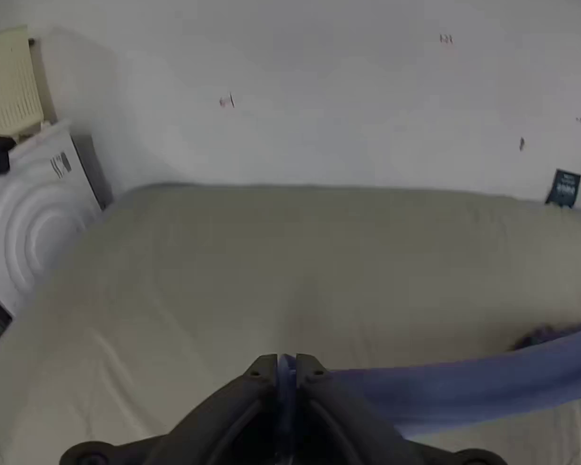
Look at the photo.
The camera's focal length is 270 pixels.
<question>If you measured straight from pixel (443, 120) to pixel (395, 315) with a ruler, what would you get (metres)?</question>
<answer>Around 0.617 metres.</answer>
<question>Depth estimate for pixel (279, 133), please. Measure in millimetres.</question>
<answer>Around 788 millimetres.</answer>
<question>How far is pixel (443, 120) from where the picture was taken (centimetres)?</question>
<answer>Around 67.6 centimetres.</answer>
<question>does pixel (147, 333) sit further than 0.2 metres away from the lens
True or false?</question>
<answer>True.</answer>
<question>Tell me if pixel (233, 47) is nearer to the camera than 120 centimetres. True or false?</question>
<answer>True.</answer>
